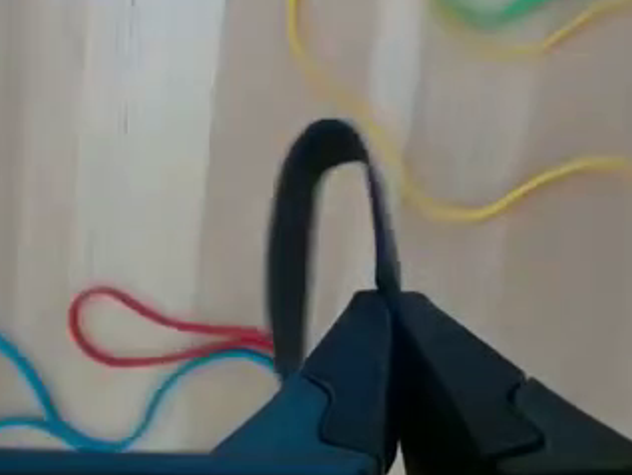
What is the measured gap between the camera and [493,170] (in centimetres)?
18.0

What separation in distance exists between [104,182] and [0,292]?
0.058 m

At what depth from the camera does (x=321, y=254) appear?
19.6cm

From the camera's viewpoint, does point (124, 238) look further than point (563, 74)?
Yes

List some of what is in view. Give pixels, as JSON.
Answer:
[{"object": "black rubber band", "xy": [304, 222]}]

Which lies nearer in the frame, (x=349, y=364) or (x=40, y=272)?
(x=349, y=364)

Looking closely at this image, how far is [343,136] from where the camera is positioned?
189 millimetres

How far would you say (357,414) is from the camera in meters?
0.067

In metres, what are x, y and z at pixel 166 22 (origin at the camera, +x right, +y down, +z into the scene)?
(-0.046, -0.067, 0.197)

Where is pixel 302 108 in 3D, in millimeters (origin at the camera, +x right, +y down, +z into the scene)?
(-4, -38, 191)

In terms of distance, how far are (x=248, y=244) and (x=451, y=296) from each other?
0.063 m

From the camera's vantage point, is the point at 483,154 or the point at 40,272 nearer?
the point at 483,154

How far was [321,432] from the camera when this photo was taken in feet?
0.205

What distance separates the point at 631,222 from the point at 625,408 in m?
0.052

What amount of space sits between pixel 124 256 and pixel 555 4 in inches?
5.91

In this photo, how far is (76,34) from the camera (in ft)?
0.675

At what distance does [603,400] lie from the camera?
0.182m

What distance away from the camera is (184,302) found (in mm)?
209
